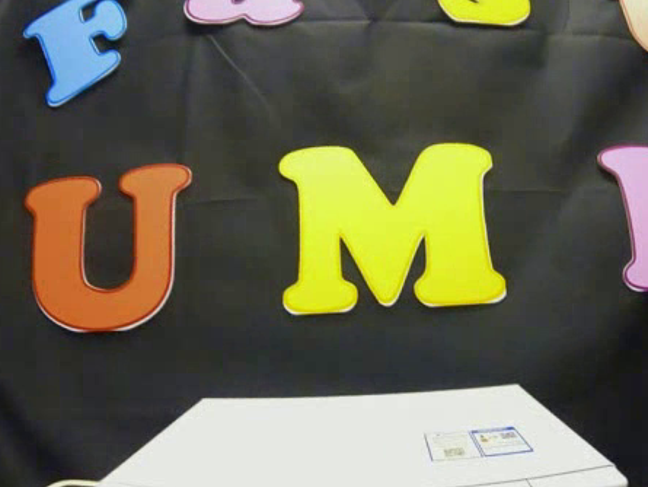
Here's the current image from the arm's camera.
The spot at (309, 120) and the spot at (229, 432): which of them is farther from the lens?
The spot at (309, 120), by depth.
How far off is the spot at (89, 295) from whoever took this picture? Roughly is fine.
That's 67 cm.
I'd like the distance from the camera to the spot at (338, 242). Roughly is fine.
Maybe 71 cm.
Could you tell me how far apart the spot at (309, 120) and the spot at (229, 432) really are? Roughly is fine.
It comes to 55 cm.
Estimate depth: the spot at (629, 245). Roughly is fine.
66 cm or so.
